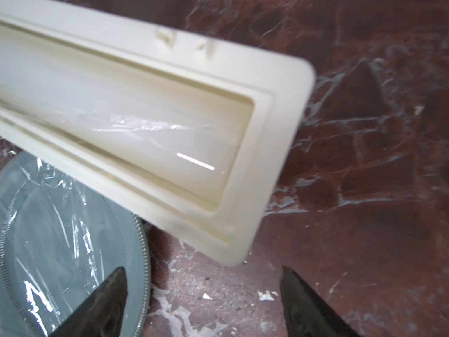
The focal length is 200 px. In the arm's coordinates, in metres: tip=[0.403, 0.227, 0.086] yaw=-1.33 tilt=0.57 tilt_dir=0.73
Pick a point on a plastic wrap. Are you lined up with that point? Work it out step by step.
Plastic wrap: at (34, 238)
Spot straight below the gripper: (228, 230)
Offset right in the image ~ -0.209 m
Offset up in the image ~ -0.023 m
Image right, in the arm's axes = (cos(yaw), sin(yaw)) = (cos(-1.33), sin(-1.33)) = (0.238, -0.971)
Image up, in the arm's axes = (-sin(yaw), cos(yaw)) = (0.971, 0.238)
Move = offset right * image right + offset up * image up = -0.209 * (0.238, -0.971) + (-0.023) * (0.971, 0.238) = (-0.072, 0.197) m
Goal = tip + move = (0.403, 0.227) + (-0.072, 0.197) = (0.331, 0.424) m
Length of the move = sqrt((-0.072)**2 + 0.197**2) = 0.210 m
Lined up (within 0.02 m)? 0.210 >= 0.02, so no
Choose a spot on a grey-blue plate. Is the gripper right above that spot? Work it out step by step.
Grey-blue plate: at (58, 235)
Spot straight below the gripper: (228, 230)
Offset right in the image ~ -0.177 m
Offset up in the image ~ -0.017 m
Image right, in the arm's axes = (cos(yaw), sin(yaw)) = (cos(-1.33), sin(-1.33)) = (0.238, -0.971)
Image up, in the arm's axes = (-sin(yaw), cos(yaw)) = (0.971, 0.238)
Move = offset right * image right + offset up * image up = -0.177 * (0.238, -0.971) + (-0.017) * (0.971, 0.238) = (-0.059, 0.168) m
Goal = tip + move = (0.403, 0.227) + (-0.059, 0.168) = (0.344, 0.395) m
Length of the move = sqrt((-0.059)**2 + 0.168**2) = 0.178 m
Lined up (within 0.02 m)? 0.178 >= 0.02, so no
